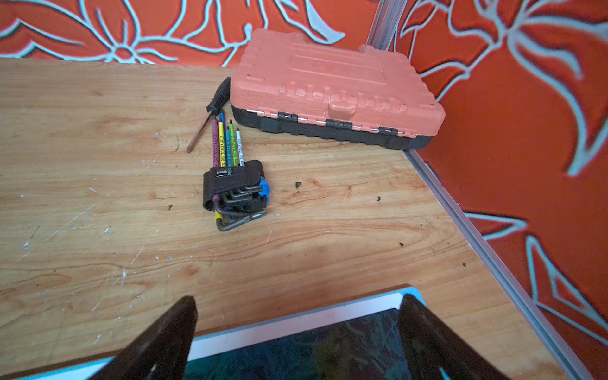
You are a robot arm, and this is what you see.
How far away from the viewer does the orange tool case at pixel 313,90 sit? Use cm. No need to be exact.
25 cm

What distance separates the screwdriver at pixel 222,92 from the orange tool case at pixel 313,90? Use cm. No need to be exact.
13 cm

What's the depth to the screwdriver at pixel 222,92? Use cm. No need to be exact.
30 cm

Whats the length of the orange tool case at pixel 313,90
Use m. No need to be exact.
0.25 m

